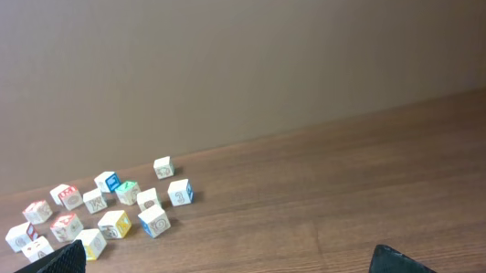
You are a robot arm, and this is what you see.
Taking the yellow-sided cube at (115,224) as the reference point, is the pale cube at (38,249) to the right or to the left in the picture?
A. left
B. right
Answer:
A
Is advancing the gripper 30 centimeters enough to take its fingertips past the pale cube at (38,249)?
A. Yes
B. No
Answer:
A
